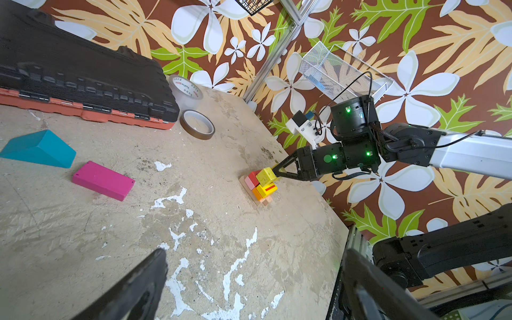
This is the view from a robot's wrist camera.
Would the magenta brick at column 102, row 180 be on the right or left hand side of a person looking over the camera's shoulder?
left
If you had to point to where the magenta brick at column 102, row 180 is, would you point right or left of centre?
left
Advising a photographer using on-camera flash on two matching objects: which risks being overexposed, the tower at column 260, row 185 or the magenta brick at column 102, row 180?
the magenta brick
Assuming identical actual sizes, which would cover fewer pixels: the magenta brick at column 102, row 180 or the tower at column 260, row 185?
the tower
